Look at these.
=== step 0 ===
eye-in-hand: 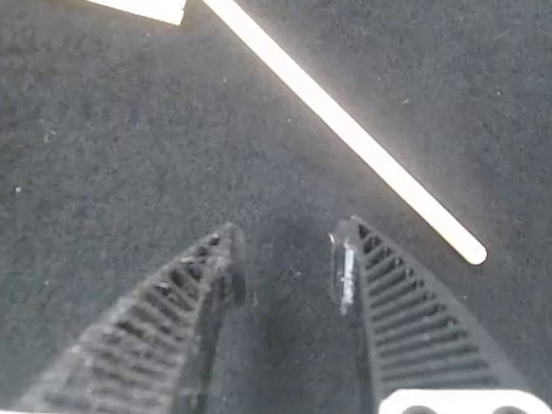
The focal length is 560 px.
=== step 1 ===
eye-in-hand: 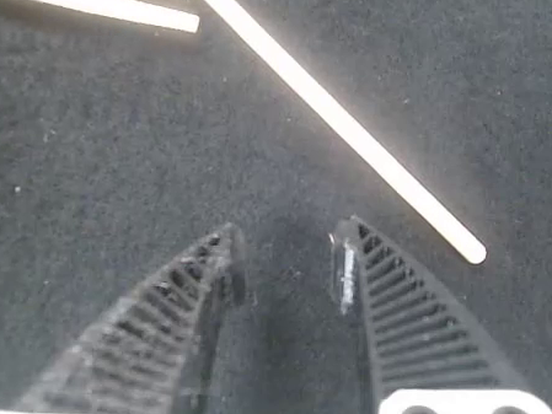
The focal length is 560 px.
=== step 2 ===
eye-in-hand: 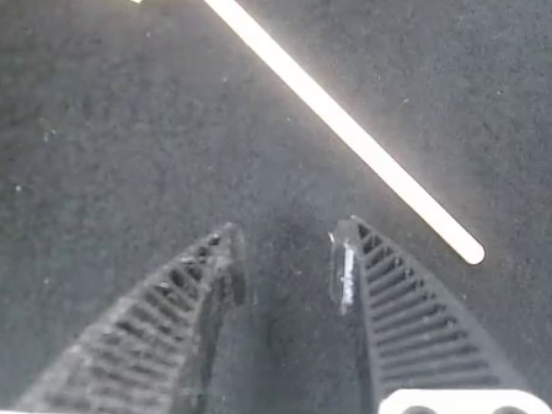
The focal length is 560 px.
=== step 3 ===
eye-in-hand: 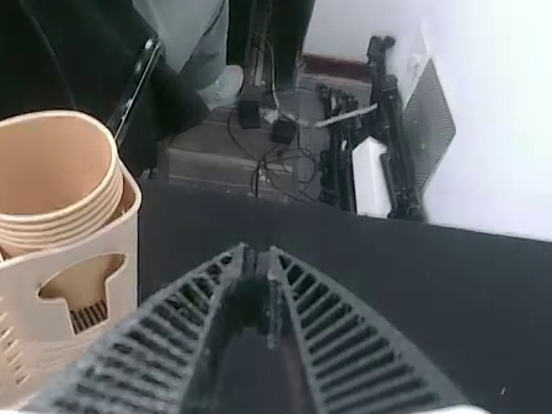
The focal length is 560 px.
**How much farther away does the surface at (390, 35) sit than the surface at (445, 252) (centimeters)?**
By about 107.8 centimetres.

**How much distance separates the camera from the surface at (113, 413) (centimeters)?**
The camera is 8.4 centimetres from the surface at (113, 413).

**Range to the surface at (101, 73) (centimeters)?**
Approximately 73.5 centimetres.

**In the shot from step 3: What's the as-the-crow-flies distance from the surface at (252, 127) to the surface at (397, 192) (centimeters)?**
~50.8 centimetres

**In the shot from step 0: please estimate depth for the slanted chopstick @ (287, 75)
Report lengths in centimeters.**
It's roughly 15.8 centimetres from the lens.

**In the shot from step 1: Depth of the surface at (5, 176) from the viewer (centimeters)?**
The camera is 14.4 centimetres from the surface at (5, 176).

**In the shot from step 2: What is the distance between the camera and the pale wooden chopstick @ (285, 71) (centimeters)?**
Maybe 15.8 centimetres.

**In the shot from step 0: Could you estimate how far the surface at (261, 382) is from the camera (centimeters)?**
The depth is 14.5 centimetres.

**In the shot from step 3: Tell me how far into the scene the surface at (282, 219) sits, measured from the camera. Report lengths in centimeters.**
50.2 centimetres.

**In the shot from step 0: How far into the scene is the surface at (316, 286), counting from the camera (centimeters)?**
Depth: 15.1 centimetres.

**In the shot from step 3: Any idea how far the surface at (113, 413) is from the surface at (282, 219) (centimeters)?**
It comes to 42.0 centimetres.

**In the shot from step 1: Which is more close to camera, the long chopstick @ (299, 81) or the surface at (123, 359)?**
The surface at (123, 359) is in front.

